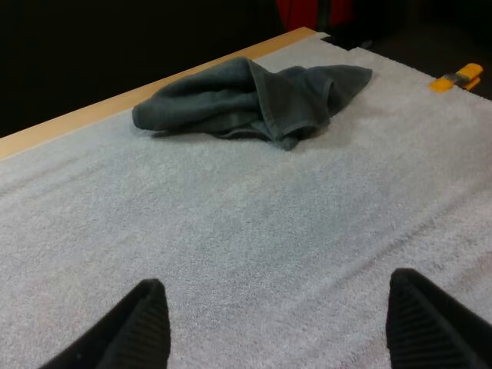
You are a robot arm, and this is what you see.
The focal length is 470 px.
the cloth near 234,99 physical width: 100 millimetres.
